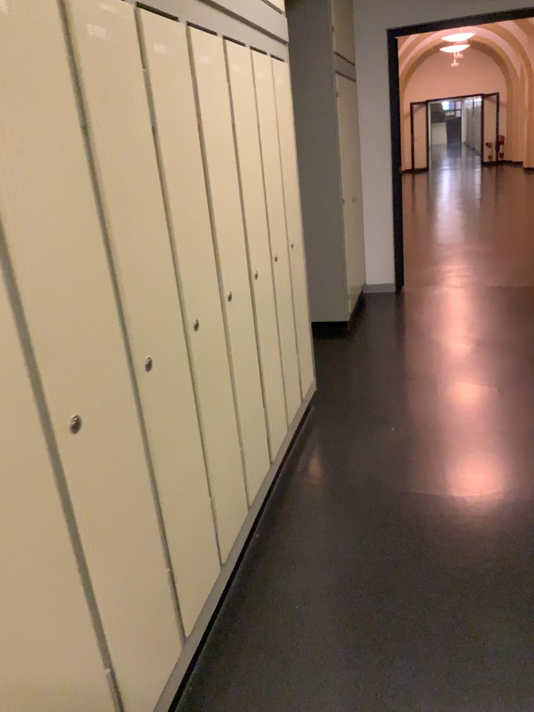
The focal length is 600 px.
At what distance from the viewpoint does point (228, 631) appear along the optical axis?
6.11 ft

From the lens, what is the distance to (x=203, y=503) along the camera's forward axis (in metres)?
1.75

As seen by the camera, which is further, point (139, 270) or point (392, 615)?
point (392, 615)

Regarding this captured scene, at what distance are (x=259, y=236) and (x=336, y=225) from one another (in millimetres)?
2365

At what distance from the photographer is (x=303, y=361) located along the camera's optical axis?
3.07m

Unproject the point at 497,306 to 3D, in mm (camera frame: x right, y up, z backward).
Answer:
(1883, 343, -4828)

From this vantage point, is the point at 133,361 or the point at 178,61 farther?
the point at 178,61

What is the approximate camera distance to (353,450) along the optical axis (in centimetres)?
285

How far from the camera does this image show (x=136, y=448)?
53.6 inches

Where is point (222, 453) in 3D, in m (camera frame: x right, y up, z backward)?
(-0.14, -0.34, -1.92)

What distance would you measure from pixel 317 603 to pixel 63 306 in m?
1.35

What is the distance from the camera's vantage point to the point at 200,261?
1753 mm

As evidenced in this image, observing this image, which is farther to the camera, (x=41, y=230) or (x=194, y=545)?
(x=194, y=545)

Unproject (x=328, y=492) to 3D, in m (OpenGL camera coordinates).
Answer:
(0.27, -0.62, -2.55)

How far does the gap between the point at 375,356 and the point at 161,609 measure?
2810 millimetres

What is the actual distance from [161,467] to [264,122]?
5.14 feet

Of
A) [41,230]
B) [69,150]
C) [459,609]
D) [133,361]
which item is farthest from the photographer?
[459,609]

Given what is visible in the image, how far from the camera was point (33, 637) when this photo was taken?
1009mm

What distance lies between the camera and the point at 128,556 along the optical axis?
1314 millimetres

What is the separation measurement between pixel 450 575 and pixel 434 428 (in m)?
1.08

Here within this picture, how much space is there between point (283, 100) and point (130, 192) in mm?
1630

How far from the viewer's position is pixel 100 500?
1.21 metres

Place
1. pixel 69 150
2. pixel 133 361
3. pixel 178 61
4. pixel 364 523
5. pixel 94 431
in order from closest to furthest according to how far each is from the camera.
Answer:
pixel 69 150 < pixel 94 431 < pixel 133 361 < pixel 178 61 < pixel 364 523
